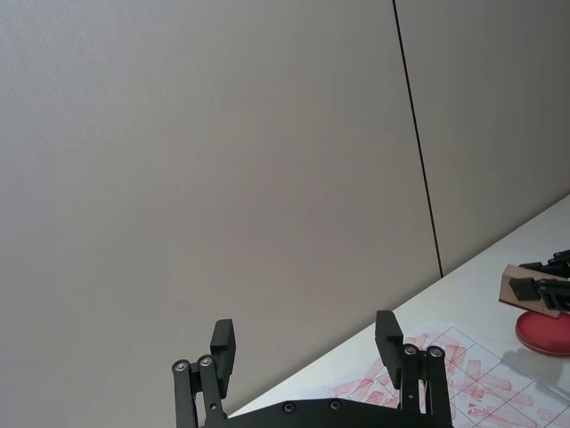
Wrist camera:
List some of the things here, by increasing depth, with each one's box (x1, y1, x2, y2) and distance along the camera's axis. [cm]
white paper sheet: [301, 322, 570, 428]; 33.0 cm
red round object: [516, 311, 570, 357]; 36.7 cm

